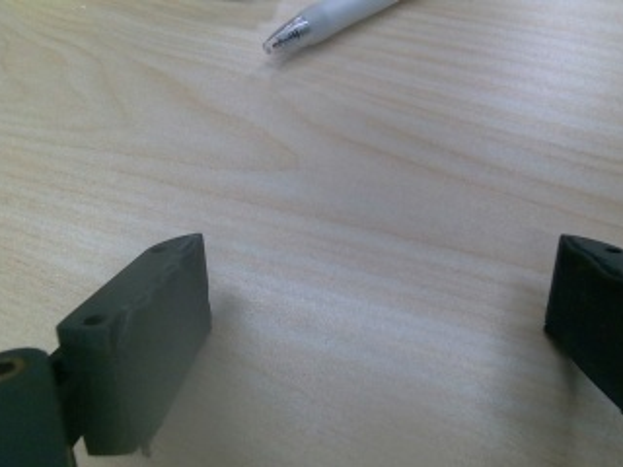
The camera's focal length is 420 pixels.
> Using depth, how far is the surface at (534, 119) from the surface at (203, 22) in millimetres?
About 122 millimeters.
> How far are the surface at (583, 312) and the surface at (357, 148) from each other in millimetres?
About 76 millimeters.
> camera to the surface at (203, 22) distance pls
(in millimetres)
About 160 millimeters.
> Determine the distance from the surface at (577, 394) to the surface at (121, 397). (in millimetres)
About 93 millimeters.
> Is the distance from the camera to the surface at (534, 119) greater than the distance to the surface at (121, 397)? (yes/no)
Yes.
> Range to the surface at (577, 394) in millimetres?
About 91 millimeters.
